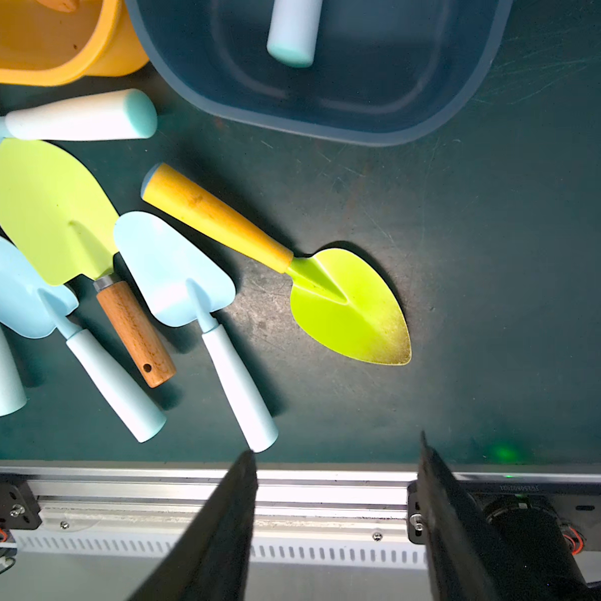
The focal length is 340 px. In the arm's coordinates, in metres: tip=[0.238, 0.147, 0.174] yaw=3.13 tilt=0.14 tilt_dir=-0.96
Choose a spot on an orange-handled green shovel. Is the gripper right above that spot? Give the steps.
Orange-handled green shovel: at (345, 307)
Going straight down, the gripper lands at: (357, 277)
Gap right in the picture ≈ -0.008 m
Gap up in the picture ≈ -0.023 m
Picture right, in the arm's axes = (cos(yaw), sin(yaw)) = (cos(3.13), sin(3.13)) = (-1.000, 0.012)
Picture up, in the arm's axes = (-sin(yaw), cos(yaw)) = (-0.012, -1.000)
Move = gap right × picture right + gap up × picture up = -0.008 × (-1.000, 0.012) + (-0.023) × (-0.012, -1.000) = (0.008, 0.023) m
New position = tip + move = (0.238, 0.147) + (0.008, 0.023) = (0.246, 0.170) m
Distance to move = √(0.008² + 0.023²) = 0.024 m
Lined up (within 0.02 m)? 0.024 ≥ 0.02, so no
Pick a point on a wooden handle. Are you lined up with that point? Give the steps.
Wooden handle: at (168, 191)
Going straight down, the gripper lands at: (357, 277)
Gap right in the picture ≈ -0.116 m
Gap up in the picture ≈ 0.059 m
Picture right, in the arm's axes = (cos(yaw), sin(yaw)) = (cos(3.13), sin(3.13)) = (-1.000, 0.012)
Picture up, in the arm's axes = (-sin(yaw), cos(yaw)) = (-0.012, -1.000)
Move = gap right × picture right + gap up × picture up = -0.116 × (-1.000, 0.012) + 0.059 × (-0.012, -1.000) = (0.115, -0.060) m
New position = tip + move = (0.238, 0.147) + (0.115, -0.060) = (0.353, 0.087) m
Distance to move = √(0.115² + (-0.060)²) = 0.130 m
Lined up (within 0.02 m)? 0.130 ≥ 0.02, so no
